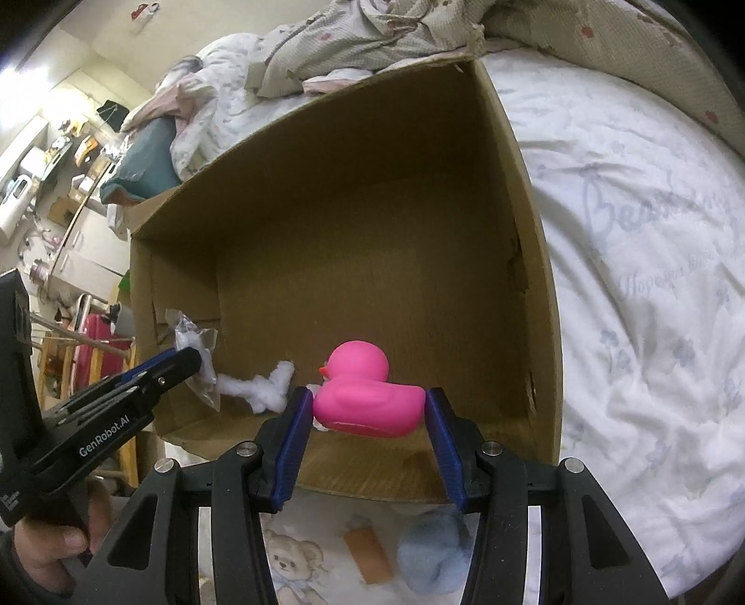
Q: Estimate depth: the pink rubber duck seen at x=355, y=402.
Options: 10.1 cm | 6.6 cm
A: 10.1 cm
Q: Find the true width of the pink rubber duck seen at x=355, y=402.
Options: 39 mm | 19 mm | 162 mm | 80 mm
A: 39 mm
